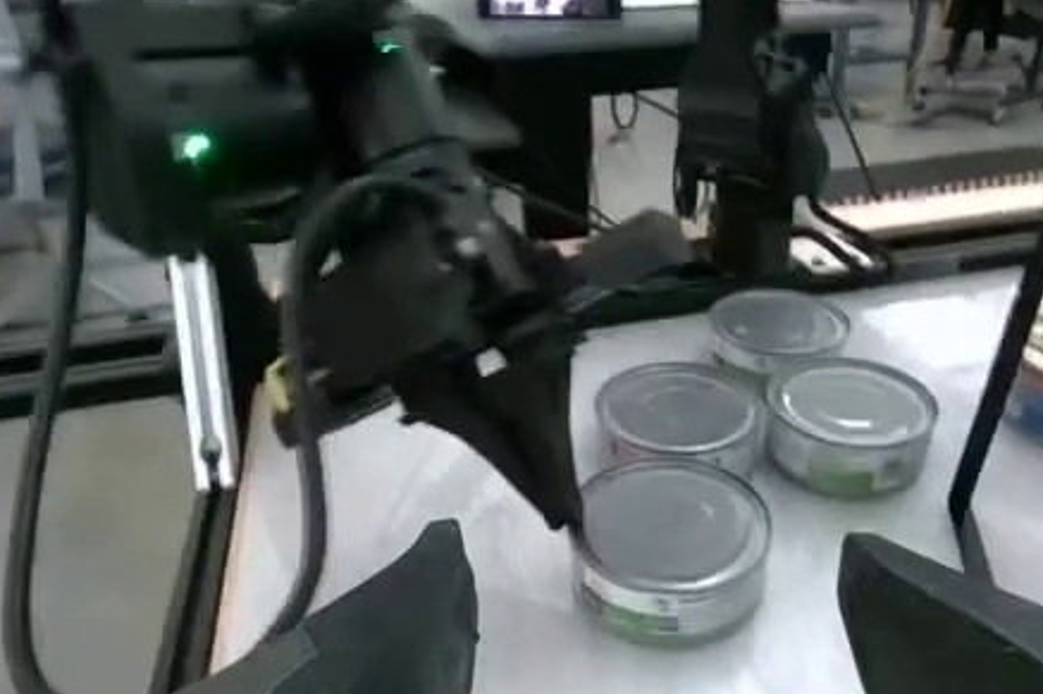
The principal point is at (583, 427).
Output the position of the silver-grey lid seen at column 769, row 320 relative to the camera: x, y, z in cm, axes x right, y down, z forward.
(11.1, -6.8, 48.8)
